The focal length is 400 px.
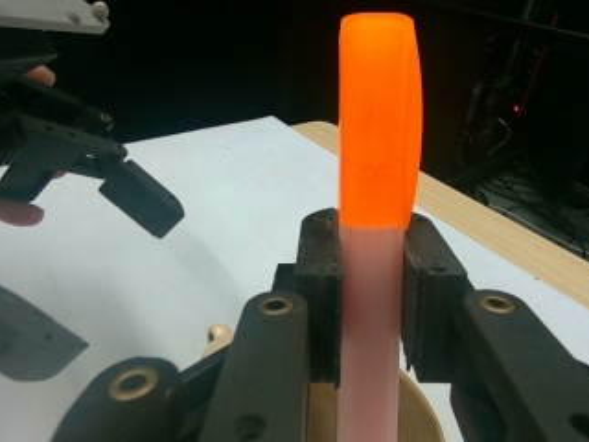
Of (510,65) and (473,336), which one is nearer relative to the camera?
(473,336)

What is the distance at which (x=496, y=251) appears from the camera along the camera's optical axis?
366 mm

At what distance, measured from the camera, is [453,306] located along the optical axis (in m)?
0.07

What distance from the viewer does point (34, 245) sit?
1.045ft

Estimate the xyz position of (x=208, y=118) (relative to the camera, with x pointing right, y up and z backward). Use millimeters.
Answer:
(-257, 311, -1243)

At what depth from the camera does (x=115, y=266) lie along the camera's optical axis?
304mm

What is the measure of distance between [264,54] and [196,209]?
1.03 meters

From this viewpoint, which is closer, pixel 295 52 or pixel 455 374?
pixel 455 374

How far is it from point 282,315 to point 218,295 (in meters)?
0.22

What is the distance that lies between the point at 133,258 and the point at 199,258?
48mm

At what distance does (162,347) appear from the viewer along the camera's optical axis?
24.6cm

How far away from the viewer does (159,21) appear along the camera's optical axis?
1.01 metres

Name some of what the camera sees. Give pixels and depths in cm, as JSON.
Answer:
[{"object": "orange cap", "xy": [378, 135], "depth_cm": 8.1}]

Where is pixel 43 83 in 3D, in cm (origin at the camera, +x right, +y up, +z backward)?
(-11.5, 6.3, -19.4)

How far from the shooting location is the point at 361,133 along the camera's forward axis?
82 millimetres

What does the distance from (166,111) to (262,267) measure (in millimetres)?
954

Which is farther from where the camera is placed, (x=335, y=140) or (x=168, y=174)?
(x=335, y=140)

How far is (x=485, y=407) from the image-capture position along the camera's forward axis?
0.206 feet
